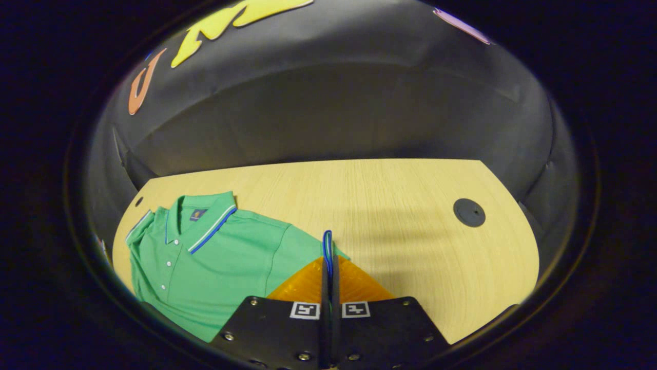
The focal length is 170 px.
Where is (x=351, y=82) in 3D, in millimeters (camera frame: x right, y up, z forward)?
(30, 166, 180)

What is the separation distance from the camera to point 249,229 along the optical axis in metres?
0.185

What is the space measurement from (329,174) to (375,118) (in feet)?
0.399

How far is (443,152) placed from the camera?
0.249 meters

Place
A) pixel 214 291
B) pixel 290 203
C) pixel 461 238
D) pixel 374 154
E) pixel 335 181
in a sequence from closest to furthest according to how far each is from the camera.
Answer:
pixel 214 291, pixel 461 238, pixel 290 203, pixel 335 181, pixel 374 154

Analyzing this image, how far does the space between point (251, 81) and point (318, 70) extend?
10.3 centimetres

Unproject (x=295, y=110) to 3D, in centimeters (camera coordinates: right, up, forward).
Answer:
(-5.1, 13.5, 21.8)

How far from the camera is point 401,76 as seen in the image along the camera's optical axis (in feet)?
0.525

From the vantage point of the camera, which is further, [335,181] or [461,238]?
[335,181]

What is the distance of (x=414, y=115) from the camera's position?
206 millimetres

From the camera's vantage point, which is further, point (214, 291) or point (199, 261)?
point (199, 261)

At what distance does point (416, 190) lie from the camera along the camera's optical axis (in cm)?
20.4

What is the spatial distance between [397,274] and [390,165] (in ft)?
0.610

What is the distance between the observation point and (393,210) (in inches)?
7.35

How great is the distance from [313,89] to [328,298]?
260mm

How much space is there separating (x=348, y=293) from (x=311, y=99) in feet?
0.828

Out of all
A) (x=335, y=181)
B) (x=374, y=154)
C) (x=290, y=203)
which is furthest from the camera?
(x=374, y=154)

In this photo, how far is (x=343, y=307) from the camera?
0.200 ft

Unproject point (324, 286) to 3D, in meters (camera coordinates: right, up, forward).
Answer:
(-0.003, -0.071, 0.089)

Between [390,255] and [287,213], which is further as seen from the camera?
[287,213]

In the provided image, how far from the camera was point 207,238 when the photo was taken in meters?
0.172

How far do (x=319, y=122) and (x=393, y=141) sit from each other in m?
0.127

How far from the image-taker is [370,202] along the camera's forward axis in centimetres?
20.2
